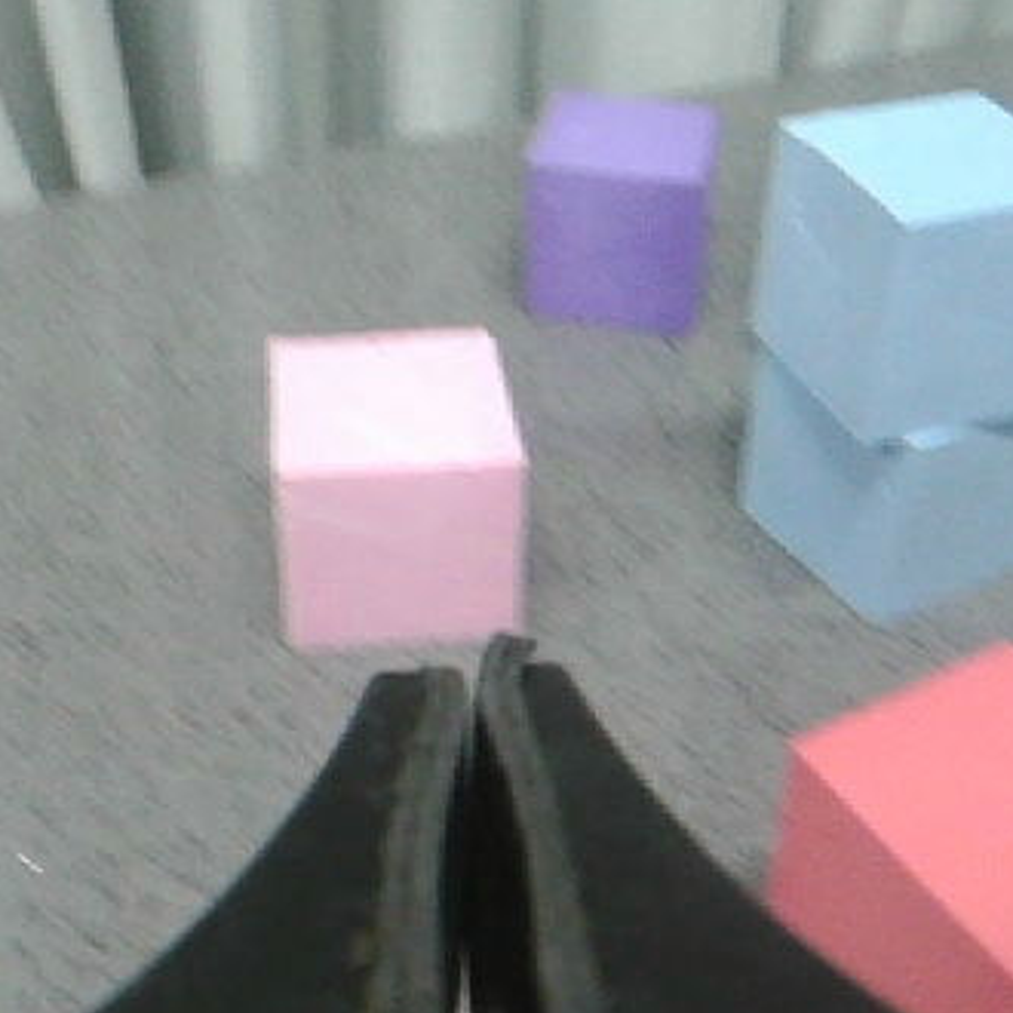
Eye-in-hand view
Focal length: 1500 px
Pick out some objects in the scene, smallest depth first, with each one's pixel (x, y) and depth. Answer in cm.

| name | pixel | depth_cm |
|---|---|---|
| pink cube | [400, 461] | 37.2 |
| purple cube | [618, 216] | 51.0 |

